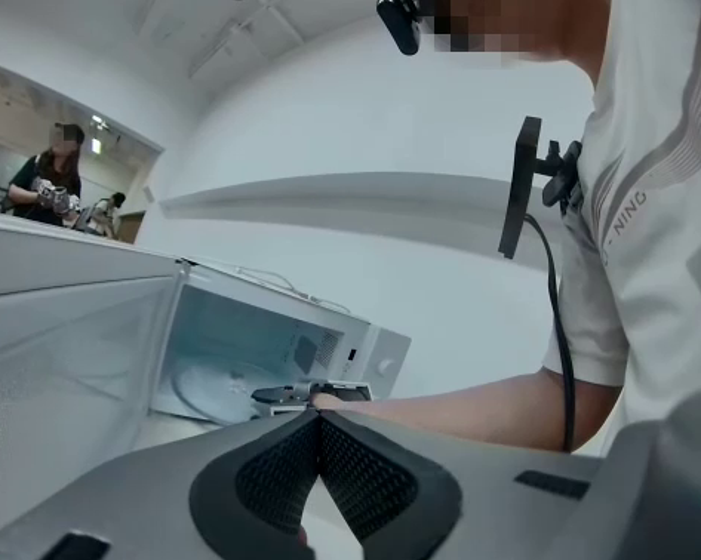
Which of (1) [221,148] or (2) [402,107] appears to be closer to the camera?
(2) [402,107]

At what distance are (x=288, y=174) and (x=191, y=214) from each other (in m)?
1.39

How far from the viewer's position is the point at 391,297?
0.75 metres

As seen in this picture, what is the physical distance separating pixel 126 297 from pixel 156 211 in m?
3.08

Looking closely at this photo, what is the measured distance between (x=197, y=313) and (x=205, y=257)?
1137 mm

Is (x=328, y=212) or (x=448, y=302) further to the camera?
(x=328, y=212)

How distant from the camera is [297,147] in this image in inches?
37.45

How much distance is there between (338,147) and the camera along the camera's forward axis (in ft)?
2.71

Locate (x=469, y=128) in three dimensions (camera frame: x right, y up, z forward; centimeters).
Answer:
(38.2, 48.0, 61.7)

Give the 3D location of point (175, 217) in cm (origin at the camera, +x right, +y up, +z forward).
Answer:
(-178.9, 70.8, 188.9)

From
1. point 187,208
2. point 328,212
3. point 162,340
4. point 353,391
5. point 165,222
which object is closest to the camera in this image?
point 162,340

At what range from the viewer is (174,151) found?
2078 millimetres

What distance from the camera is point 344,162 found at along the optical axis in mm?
788

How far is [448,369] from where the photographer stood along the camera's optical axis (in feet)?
2.02

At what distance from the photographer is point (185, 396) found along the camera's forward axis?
27.5 cm

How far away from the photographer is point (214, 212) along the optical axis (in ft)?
4.85

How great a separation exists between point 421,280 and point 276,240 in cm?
72.1

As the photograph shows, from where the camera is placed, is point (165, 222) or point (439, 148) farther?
point (165, 222)

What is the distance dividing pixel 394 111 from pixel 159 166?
281.3 cm

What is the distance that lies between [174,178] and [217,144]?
0.89m

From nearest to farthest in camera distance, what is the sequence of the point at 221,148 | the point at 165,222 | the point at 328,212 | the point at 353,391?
the point at 353,391 → the point at 328,212 → the point at 221,148 → the point at 165,222

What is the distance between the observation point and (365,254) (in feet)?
2.75

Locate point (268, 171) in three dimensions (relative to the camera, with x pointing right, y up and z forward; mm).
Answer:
(-382, 541, 997)
